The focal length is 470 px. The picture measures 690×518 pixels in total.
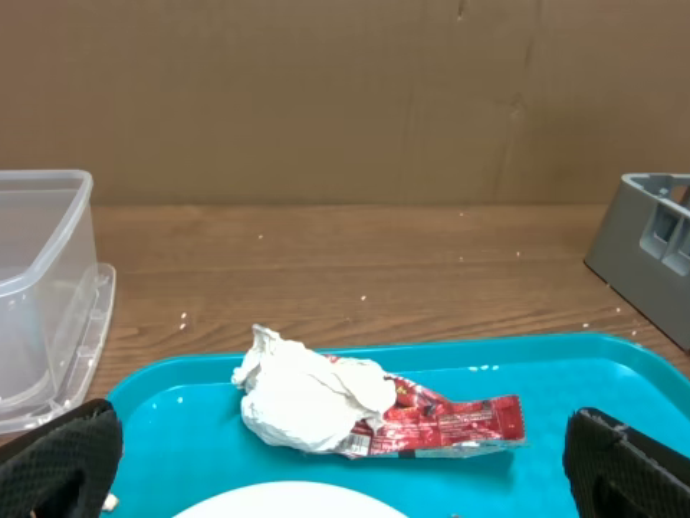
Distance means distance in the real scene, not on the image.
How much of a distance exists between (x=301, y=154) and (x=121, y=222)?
0.23 m

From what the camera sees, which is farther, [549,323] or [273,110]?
[273,110]

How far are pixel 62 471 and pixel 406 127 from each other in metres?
0.56

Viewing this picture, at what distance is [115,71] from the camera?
0.51 m

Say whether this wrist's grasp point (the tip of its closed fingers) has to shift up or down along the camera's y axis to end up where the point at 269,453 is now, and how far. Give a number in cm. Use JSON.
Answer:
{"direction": "down", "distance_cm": 8.4}

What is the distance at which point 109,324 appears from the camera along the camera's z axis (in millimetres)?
380

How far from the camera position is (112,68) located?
0.51m

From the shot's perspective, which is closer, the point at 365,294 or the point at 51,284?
the point at 51,284

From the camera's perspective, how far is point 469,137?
0.61 meters

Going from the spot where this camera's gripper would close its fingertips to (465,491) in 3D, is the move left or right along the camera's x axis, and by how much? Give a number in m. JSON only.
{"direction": "right", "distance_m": 0.070}

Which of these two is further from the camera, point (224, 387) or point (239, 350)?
point (239, 350)

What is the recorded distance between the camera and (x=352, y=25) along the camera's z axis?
0.52 metres

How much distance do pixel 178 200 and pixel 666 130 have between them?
674 millimetres

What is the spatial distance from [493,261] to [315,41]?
0.32 metres

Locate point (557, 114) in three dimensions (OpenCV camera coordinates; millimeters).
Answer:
(280, -191, 613)

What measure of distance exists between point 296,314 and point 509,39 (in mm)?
419

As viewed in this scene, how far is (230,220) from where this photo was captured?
563 millimetres

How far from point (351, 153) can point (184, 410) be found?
1.281ft

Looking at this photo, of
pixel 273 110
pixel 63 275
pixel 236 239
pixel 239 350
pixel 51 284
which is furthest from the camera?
pixel 273 110

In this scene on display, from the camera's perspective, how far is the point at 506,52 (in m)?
0.56

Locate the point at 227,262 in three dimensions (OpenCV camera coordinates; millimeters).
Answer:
(-120, 4, 479)

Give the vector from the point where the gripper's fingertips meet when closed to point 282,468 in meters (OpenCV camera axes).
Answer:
(-0.036, 0.089, 0.178)

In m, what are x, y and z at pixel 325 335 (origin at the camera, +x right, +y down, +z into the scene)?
(-0.016, 0.064, 0.388)

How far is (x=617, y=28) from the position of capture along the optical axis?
57.0cm

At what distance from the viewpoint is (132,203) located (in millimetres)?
587

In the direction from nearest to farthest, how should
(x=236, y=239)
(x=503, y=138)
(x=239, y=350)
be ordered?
1. (x=239, y=350)
2. (x=236, y=239)
3. (x=503, y=138)

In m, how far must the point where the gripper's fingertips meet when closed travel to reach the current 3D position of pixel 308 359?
0.19
